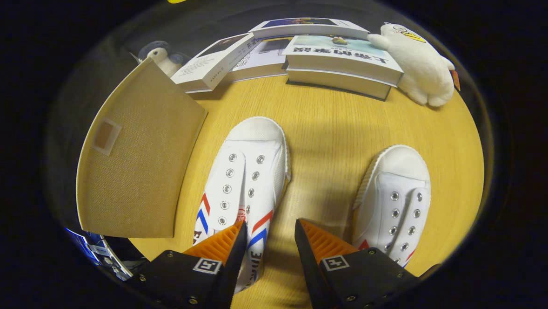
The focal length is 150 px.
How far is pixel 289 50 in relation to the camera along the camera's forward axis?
175 millimetres

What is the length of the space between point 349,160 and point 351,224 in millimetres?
86

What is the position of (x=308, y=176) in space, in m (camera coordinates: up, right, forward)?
(-0.030, 0.040, 0.174)

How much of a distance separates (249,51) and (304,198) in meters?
0.38

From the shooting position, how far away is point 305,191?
16.8 cm

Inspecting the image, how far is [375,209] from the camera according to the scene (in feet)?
0.33

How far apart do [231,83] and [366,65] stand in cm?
26.9

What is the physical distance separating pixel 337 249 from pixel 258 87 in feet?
0.97

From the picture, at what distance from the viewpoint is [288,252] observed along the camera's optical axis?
142mm

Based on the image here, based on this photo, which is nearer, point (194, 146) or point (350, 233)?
point (350, 233)

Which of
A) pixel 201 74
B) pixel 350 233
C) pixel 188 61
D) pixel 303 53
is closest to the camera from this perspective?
pixel 350 233

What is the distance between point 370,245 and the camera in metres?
0.08

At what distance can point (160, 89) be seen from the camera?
0.499 feet

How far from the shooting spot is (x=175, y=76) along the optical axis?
0.883 feet

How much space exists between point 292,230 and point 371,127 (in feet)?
0.59

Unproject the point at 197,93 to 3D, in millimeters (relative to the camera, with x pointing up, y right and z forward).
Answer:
(162, -174, 295)

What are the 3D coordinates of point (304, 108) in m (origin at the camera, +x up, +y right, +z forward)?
(0.078, 0.044, 0.214)

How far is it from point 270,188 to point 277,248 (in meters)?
0.09

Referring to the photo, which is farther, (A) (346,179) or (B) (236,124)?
(B) (236,124)

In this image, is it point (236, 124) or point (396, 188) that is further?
point (236, 124)

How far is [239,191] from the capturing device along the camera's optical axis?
0.14 meters

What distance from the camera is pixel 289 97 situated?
0.23 metres

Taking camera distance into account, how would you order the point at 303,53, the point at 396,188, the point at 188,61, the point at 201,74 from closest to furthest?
the point at 396,188 < the point at 303,53 < the point at 201,74 < the point at 188,61
